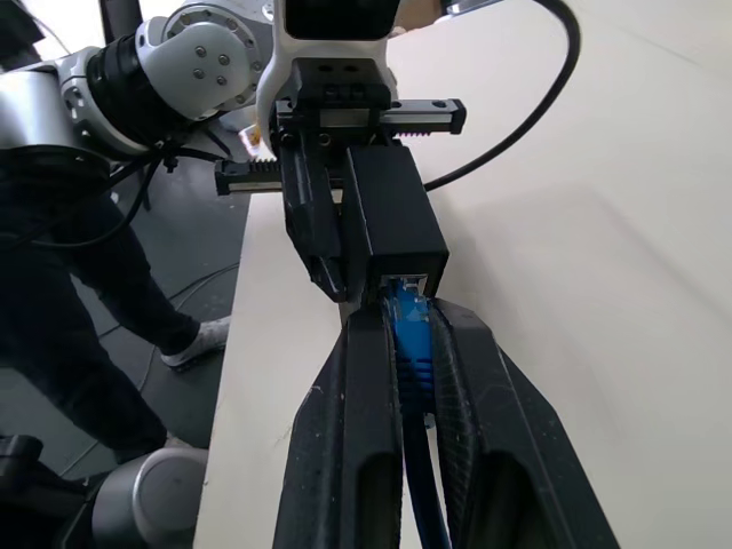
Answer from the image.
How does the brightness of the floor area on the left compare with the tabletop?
The floor area on the left is much darker than the brightly lit tabletop.
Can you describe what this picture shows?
A black gripper holds a blue cable connector against a black block held by another robot arm's gripper, above a white tabletop, with a person's legs visible on the left.
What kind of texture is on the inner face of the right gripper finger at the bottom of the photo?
Fine ridges
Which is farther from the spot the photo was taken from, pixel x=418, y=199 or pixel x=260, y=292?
pixel x=260, y=292
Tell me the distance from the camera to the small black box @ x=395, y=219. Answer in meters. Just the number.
0.115
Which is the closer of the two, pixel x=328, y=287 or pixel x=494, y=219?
pixel x=328, y=287
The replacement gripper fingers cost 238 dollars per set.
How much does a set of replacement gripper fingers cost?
A set of replacement gripper fingers costs 238 dollars.
